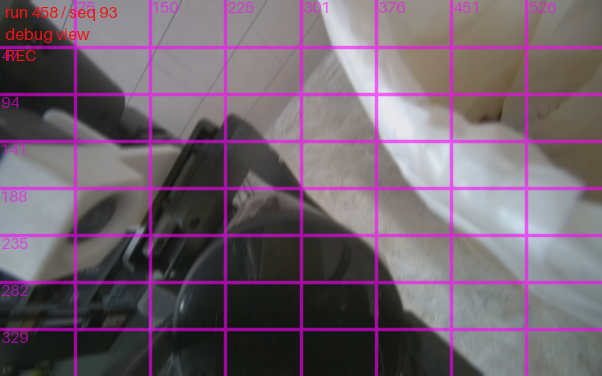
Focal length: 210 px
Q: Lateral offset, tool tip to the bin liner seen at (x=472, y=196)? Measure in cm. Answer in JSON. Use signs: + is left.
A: {"left_cm": -3.9}
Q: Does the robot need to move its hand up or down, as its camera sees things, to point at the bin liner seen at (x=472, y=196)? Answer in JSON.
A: {"value": "up"}
